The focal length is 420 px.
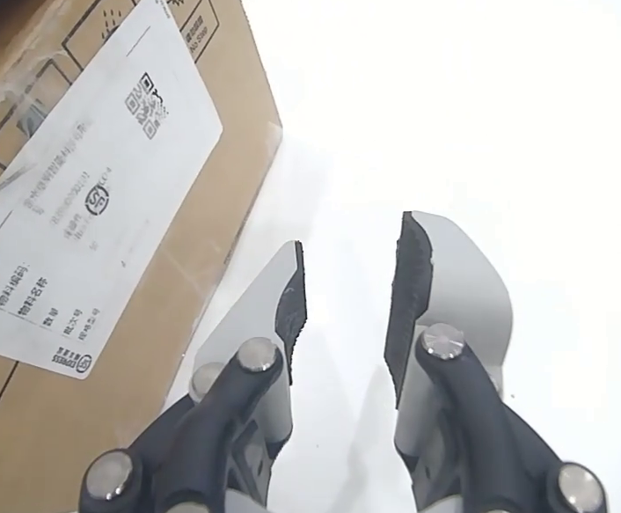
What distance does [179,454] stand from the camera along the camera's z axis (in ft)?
0.233

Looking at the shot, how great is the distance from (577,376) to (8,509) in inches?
9.84

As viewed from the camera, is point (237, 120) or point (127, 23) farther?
point (237, 120)

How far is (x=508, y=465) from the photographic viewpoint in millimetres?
64

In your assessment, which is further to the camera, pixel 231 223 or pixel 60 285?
pixel 231 223

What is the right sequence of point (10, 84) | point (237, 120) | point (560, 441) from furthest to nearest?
point (237, 120)
point (560, 441)
point (10, 84)

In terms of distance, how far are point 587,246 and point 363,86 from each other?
185 mm

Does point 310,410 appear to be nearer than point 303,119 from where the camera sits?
Yes

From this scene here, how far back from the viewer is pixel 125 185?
172mm

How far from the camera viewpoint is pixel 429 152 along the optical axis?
10.69 inches

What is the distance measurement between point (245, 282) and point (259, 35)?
21.0 cm

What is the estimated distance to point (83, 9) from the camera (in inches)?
5.20

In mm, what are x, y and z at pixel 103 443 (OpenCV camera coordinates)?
(-95, 86, 200)

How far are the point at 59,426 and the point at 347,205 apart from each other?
18.1cm

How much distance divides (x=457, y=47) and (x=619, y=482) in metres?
0.293

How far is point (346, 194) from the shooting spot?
0.270 meters

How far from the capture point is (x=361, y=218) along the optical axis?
0.855ft

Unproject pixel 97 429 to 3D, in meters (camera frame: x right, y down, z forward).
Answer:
(-0.094, 0.076, 0.193)

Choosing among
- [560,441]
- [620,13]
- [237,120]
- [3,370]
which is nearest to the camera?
[3,370]

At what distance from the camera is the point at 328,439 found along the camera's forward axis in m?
0.214

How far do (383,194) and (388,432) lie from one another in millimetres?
139

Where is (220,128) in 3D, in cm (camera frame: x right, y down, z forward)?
(-4.8, -6.6, 22.2)

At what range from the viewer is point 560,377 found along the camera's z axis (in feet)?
0.668
